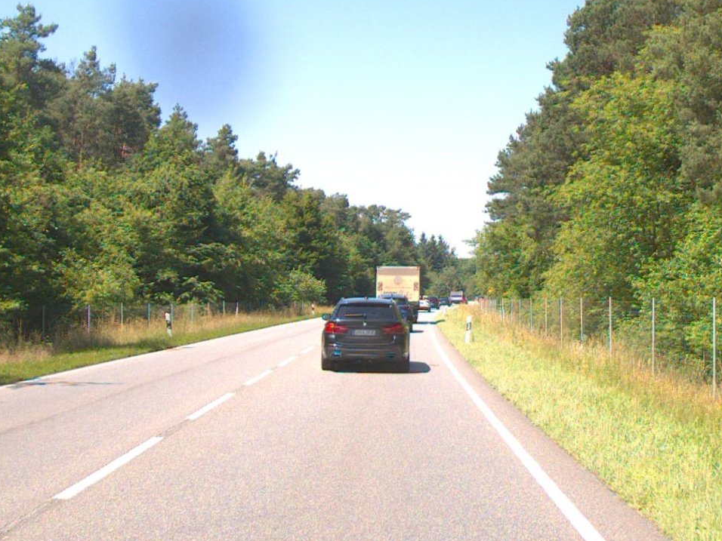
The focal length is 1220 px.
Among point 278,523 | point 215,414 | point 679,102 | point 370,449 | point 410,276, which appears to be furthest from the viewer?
point 410,276

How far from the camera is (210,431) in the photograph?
1381cm

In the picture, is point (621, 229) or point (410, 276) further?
point (410, 276)

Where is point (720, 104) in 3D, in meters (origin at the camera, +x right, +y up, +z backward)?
(9.15, 4.02, -30.70)

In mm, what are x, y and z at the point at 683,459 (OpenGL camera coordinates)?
(2828, -1579, -10533)

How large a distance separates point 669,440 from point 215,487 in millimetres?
5081

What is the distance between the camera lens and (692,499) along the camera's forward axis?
8.41 metres

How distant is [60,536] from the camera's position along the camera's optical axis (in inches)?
307

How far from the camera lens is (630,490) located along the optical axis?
9479 mm

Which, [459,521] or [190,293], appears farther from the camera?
[190,293]

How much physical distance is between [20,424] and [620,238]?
27.1 meters

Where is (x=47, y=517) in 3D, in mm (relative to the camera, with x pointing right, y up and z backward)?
(-2140, -1610, -8408)

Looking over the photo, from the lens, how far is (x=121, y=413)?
1598cm

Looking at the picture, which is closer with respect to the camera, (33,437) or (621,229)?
(33,437)

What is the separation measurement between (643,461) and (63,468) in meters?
5.05

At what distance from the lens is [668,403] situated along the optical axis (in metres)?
16.1

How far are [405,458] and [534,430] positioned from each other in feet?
9.54

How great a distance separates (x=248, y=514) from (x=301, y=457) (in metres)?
3.11

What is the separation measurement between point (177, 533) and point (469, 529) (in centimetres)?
191

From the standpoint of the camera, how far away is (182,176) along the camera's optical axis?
7789 centimetres

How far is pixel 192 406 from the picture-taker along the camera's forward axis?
16.9 meters

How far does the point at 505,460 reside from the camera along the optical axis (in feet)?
37.4

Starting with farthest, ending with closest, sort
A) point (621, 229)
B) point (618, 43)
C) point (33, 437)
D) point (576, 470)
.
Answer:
1. point (618, 43)
2. point (621, 229)
3. point (33, 437)
4. point (576, 470)
